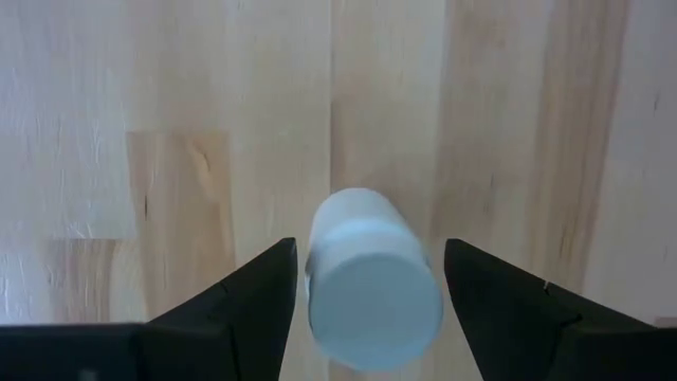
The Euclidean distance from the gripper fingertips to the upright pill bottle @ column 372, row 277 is 20 mm.
